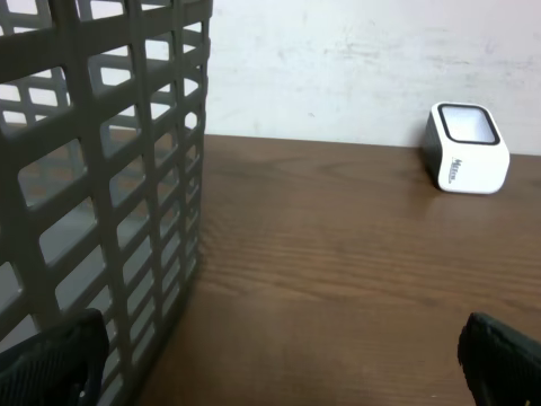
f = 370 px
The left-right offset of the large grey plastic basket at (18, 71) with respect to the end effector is 6.8 cm left.
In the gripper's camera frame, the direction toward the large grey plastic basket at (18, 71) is up.
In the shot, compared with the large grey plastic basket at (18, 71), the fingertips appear lower.
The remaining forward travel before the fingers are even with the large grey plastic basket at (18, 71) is 2.8 cm.
